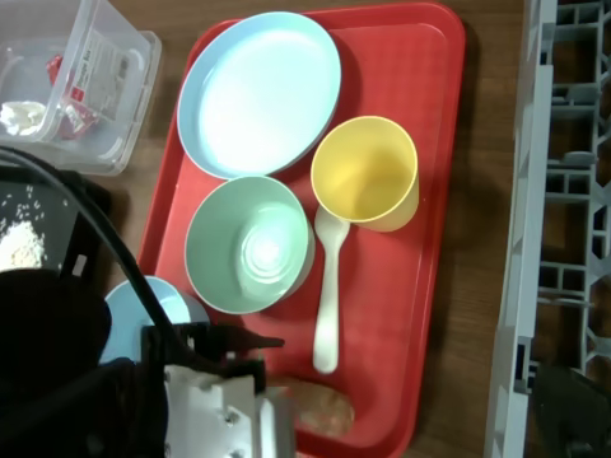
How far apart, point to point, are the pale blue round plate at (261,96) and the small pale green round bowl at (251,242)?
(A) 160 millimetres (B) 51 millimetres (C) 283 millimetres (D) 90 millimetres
(A) 160 millimetres
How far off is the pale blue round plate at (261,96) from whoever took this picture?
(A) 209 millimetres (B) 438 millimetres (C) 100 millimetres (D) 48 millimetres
(B) 438 millimetres
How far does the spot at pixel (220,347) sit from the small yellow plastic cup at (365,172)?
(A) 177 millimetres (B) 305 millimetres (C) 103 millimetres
(A) 177 millimetres
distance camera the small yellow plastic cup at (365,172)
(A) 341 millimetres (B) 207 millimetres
(A) 341 millimetres
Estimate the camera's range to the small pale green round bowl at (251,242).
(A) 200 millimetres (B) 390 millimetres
(B) 390 millimetres
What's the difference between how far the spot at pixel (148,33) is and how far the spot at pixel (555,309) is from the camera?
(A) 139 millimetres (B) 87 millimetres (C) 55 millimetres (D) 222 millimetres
(D) 222 millimetres
